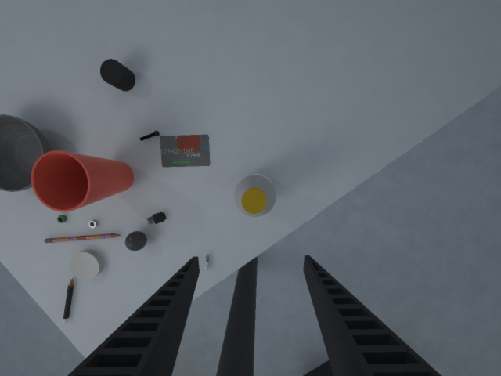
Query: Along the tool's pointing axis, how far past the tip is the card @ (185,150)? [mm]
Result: 253 millimeters.
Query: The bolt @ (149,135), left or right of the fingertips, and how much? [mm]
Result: 172 millimeters left.
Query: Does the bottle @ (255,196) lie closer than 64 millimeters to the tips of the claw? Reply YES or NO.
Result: NO.
